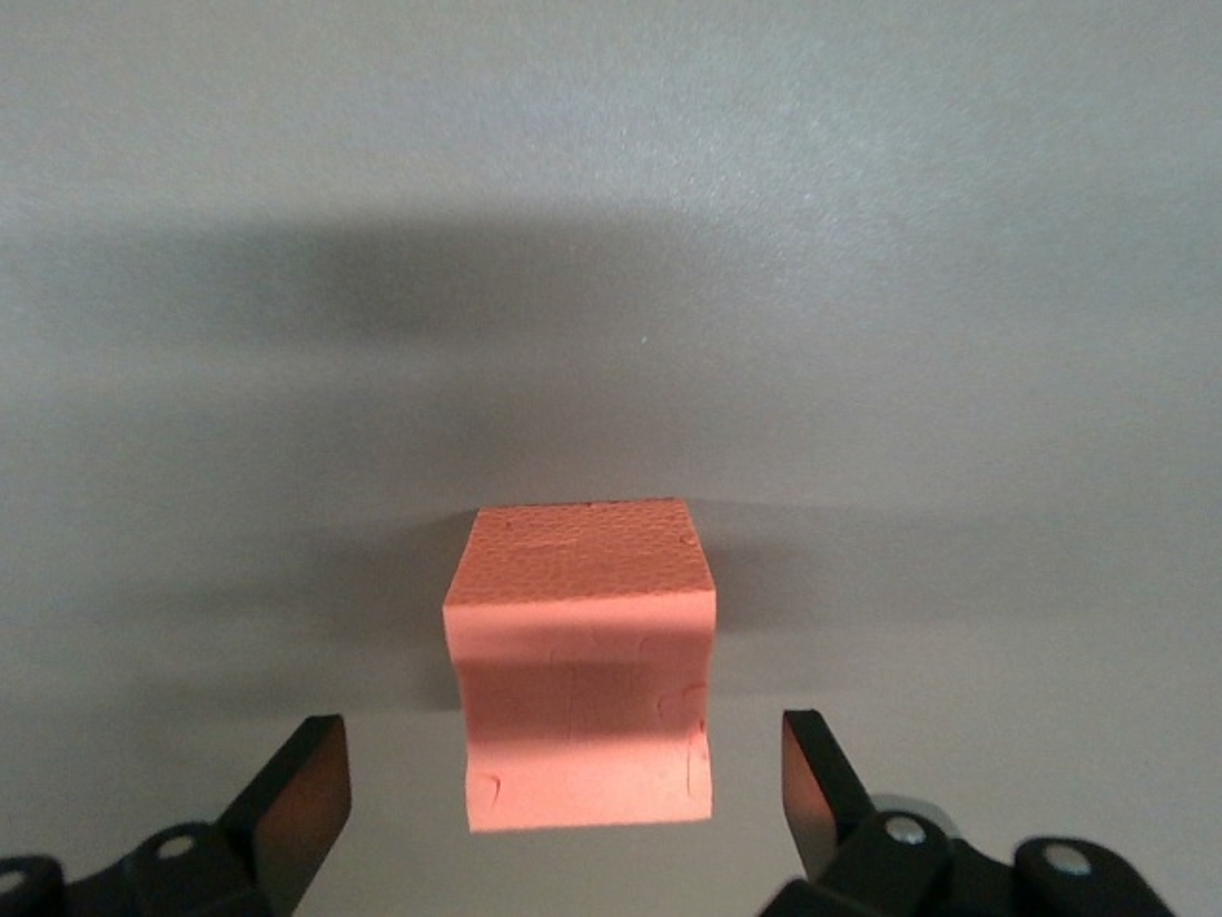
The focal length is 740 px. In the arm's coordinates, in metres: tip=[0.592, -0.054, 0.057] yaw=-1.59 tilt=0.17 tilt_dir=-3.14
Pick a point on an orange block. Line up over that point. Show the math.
Orange block: pixel (583, 602)
Spot straight below the gripper: (568, 712)
Gap right in the picture: about 0.004 m
Gap up in the picture: about 0.029 m
Picture right, in the arm's axes = (cos(yaw), sin(yaw)) = (cos(-1.59), sin(-1.59)) = (-0.019, -1.000)
Picture up, in the arm's axes = (-sin(yaw), cos(yaw)) = (1.000, -0.019)
Move = gap right * picture right + gap up * picture up = 0.004 * (-0.019, -1.000) + 0.029 * (1.000, -0.019) = (0.029, -0.005) m
New position = tip + move = (0.592, -0.054) + (0.029, -0.005) = (0.621, -0.059) m
Distance to move = sqrt(0.029^2 + (-0.005)^2) = 0.029 m
Lined up before the move (within 0.02 m)? 0.029 >= 0.02, so no
